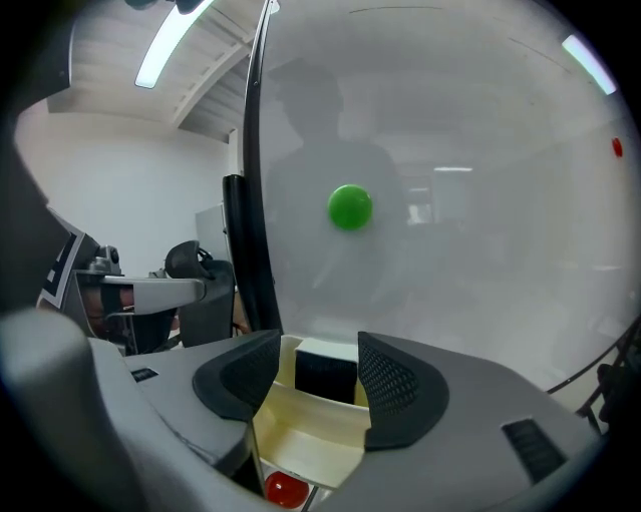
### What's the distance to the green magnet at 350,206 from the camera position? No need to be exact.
0.10 metres.

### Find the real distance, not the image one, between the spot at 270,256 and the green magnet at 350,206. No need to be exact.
0.08 metres.

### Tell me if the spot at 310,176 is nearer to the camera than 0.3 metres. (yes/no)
Yes.

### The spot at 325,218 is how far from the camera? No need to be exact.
0.11 metres.

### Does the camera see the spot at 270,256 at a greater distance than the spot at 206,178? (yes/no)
No.

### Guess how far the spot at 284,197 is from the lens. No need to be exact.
0.12 metres.

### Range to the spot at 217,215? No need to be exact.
1.70 metres.

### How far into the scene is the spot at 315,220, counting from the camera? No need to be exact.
0.12 metres.

